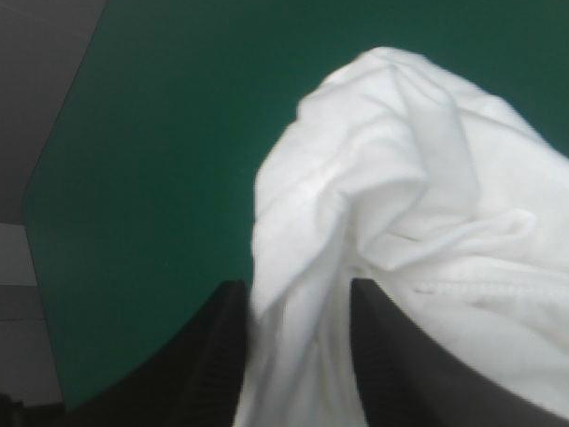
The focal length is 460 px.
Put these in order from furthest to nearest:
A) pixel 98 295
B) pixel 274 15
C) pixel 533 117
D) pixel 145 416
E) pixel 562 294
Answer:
1. pixel 98 295
2. pixel 274 15
3. pixel 533 117
4. pixel 562 294
5. pixel 145 416

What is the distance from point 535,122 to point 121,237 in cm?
33.7

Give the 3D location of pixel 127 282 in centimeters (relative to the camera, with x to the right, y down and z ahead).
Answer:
(-13.1, 5.7, 39.1)

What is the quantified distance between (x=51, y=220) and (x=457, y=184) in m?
0.498

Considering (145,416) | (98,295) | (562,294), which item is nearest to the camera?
(145,416)

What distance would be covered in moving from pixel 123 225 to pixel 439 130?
33.3 centimetres

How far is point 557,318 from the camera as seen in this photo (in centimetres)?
12.3

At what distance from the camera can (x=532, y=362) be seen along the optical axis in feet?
0.406

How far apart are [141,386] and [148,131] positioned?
1.191 ft

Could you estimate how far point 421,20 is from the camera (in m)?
0.229

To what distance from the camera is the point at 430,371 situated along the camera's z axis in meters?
0.078

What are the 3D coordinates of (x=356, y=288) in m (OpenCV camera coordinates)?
(0.017, 0.018, 0.112)

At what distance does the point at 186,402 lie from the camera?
70mm

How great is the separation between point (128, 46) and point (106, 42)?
0.059 metres

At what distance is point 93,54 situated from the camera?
0.525 metres

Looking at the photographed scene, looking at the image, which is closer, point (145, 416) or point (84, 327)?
point (145, 416)

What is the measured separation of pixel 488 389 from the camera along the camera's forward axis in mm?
72

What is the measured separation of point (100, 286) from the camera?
422 millimetres

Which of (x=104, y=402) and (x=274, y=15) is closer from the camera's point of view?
(x=104, y=402)

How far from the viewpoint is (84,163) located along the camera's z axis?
1.613ft

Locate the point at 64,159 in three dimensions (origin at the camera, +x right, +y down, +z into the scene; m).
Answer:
(-0.253, -0.063, 0.533)

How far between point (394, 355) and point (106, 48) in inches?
20.25

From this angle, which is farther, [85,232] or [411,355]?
[85,232]
